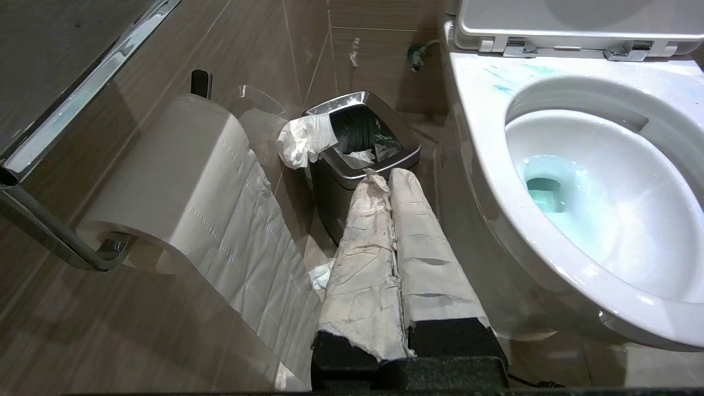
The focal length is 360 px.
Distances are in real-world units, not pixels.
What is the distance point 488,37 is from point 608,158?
300 millimetres

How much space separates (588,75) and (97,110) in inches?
26.51

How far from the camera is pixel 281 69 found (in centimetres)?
61.4

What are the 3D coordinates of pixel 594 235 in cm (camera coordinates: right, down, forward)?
(40.3, 5.7, 58.1)

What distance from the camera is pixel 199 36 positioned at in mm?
353

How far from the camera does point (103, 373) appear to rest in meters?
0.263

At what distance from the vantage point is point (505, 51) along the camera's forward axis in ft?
1.988

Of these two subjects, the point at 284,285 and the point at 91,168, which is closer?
the point at 91,168

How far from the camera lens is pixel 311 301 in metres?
0.442

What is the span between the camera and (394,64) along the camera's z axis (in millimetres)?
1063

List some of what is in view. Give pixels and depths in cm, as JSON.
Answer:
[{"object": "toilet bowl", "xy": [556, 242], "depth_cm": 39.6}]

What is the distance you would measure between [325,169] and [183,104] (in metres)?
0.434

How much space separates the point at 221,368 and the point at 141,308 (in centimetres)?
20.7

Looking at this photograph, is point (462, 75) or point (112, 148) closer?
point (112, 148)

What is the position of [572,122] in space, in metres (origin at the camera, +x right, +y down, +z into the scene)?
(0.396, -0.139, 0.627)

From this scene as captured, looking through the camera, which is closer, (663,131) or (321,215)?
(663,131)

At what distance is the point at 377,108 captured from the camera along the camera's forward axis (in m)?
0.743

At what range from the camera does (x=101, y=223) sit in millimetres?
177
